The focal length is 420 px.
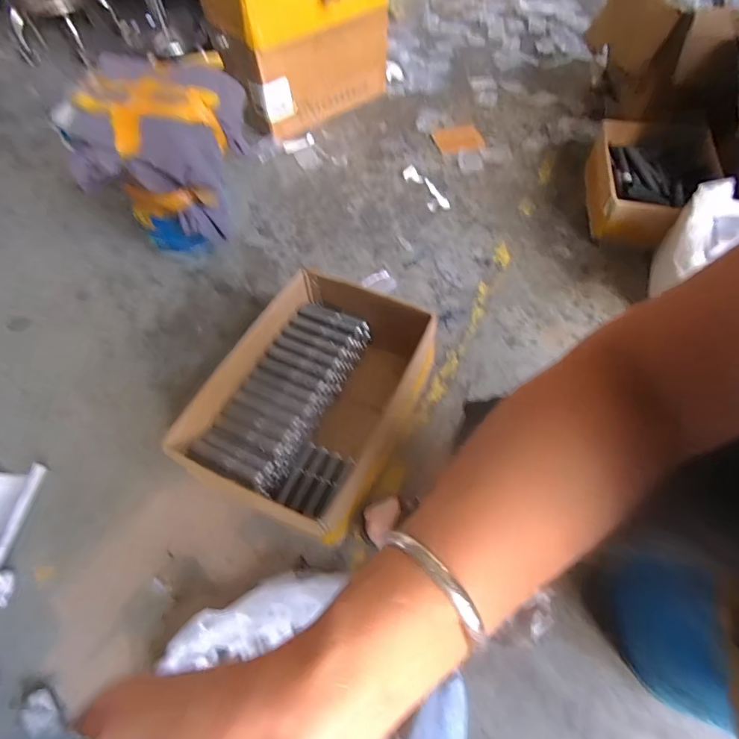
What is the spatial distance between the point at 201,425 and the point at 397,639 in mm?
572

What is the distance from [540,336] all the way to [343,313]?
0.419 m

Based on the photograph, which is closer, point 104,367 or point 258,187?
point 104,367

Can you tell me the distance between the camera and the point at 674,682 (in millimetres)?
512

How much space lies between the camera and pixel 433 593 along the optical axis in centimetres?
16.9

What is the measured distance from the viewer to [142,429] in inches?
30.91

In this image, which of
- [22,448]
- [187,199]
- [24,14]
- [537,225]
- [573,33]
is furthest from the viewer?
[573,33]

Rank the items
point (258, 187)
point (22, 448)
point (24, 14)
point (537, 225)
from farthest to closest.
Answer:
1. point (24, 14)
2. point (258, 187)
3. point (537, 225)
4. point (22, 448)

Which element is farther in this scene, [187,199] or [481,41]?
[481,41]

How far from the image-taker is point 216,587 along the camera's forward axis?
2.153ft

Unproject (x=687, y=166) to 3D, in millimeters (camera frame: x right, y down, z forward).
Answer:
(812, -519, 1073)

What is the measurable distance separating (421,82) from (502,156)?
534mm

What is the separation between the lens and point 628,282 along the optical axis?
0.967 m

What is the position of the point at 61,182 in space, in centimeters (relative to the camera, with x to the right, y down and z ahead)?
(-84.1, -51.1, 115.0)

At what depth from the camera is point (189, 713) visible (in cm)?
14.0

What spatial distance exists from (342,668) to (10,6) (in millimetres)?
2207

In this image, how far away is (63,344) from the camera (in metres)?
0.878

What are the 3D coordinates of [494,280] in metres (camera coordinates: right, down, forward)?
(0.286, -0.204, 0.963)

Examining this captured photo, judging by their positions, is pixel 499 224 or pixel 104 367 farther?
pixel 499 224

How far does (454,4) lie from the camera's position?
5.727 feet

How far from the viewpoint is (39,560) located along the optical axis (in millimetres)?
681

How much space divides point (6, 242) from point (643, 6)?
5.918ft

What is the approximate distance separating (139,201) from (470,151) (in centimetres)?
88.6
